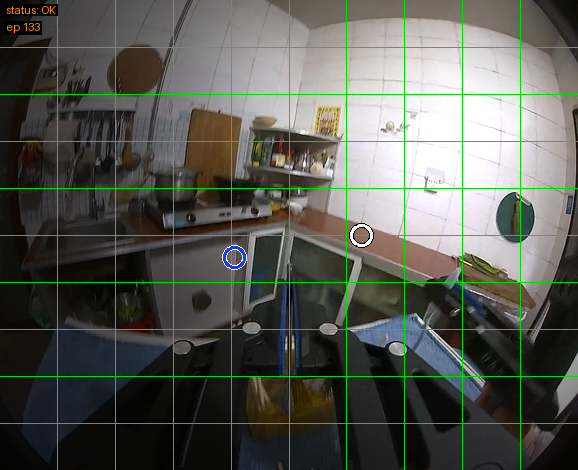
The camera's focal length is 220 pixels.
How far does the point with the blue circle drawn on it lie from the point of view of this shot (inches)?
51.7 inches.
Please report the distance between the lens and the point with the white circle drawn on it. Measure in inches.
56.2 inches.
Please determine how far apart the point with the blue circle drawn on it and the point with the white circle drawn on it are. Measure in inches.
32.6 inches.
